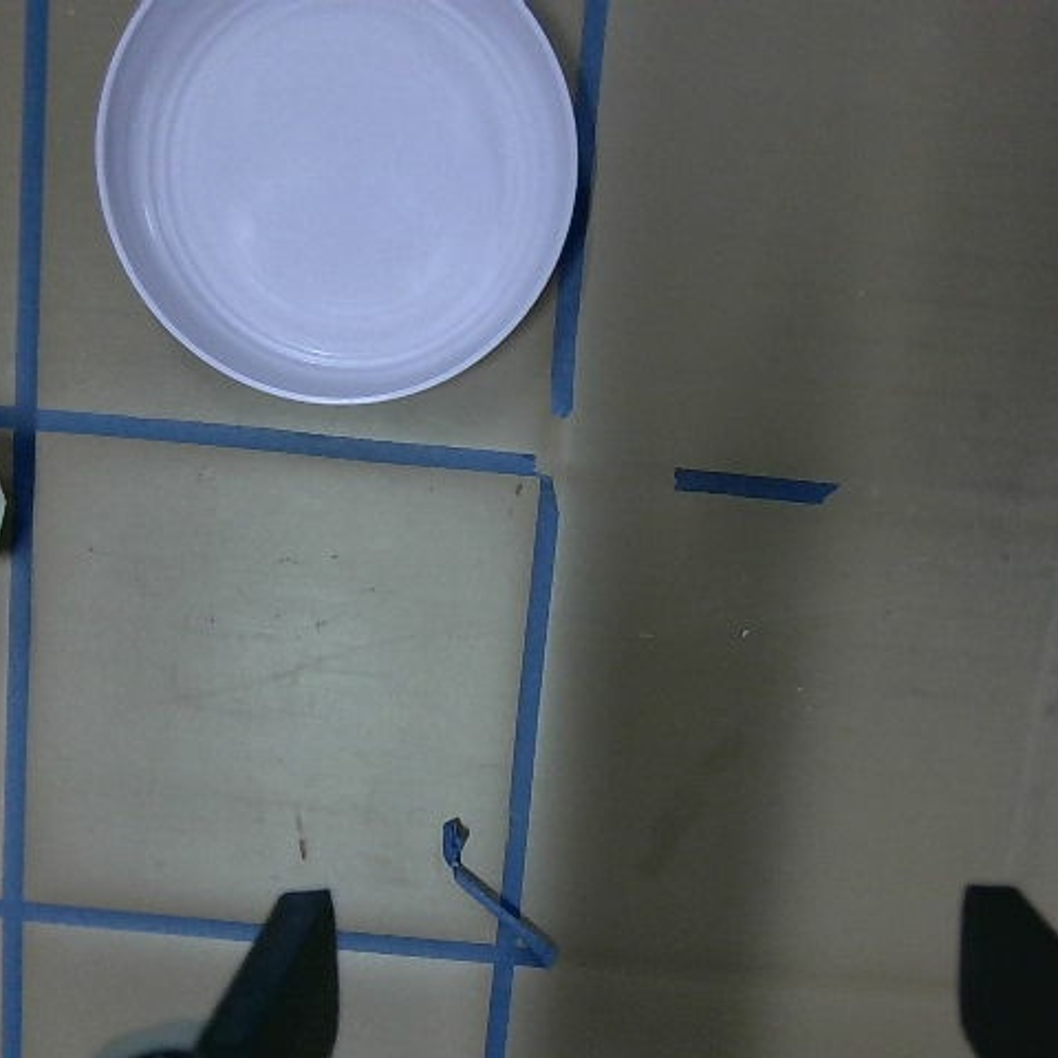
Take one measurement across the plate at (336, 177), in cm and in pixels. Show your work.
Real size ≈ 19.6 cm
Opposite edges: (102, 201), (571, 201)
Size in the image = 571 − 102 = 469 px
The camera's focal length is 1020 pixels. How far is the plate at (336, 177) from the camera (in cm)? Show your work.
Depth = focal length × real size ÷ size in the image = 1020 × 19.6 ÷ 469 = 42.6 cm
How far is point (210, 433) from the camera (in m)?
0.462
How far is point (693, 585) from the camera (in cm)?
47.2
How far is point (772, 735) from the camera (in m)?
0.483
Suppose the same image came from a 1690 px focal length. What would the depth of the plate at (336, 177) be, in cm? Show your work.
Depth = focal length × real size ÷ size in the image = 1690 × 19.6 ÷ 469 = 70.6 cm
